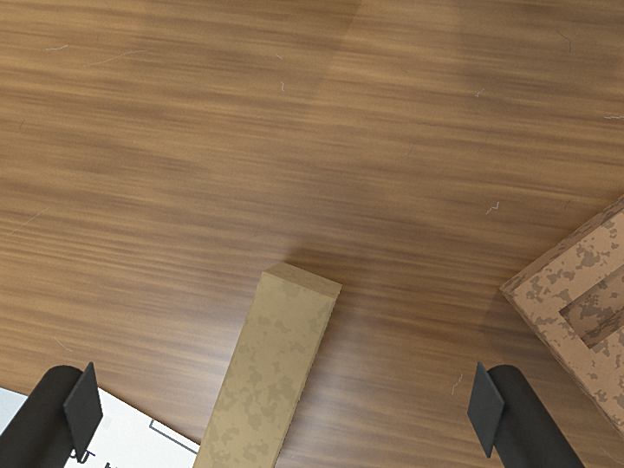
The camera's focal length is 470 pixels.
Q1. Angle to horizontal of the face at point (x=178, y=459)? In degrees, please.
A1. 0°

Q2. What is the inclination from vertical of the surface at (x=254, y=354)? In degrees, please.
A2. 90°

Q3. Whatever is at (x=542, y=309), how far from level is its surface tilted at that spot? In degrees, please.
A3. 0°

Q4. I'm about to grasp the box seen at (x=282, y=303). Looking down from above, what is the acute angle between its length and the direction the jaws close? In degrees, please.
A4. 71°

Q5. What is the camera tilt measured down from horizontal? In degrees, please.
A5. 83°

